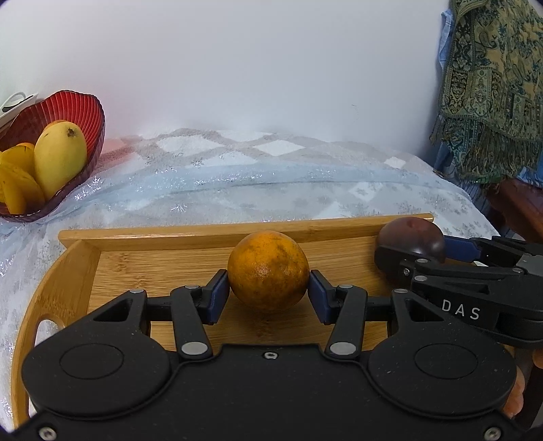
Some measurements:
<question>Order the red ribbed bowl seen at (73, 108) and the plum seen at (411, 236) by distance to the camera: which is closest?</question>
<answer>the plum</answer>
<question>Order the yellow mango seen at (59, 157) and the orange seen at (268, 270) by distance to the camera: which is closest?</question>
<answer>the orange</answer>
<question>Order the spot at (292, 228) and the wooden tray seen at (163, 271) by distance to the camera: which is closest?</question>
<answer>the wooden tray seen at (163, 271)</answer>
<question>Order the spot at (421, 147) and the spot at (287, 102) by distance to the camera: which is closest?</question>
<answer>the spot at (287, 102)</answer>
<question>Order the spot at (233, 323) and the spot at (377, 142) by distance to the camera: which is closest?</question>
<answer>the spot at (233, 323)</answer>
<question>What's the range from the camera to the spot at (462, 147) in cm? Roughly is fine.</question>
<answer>41cm</answer>
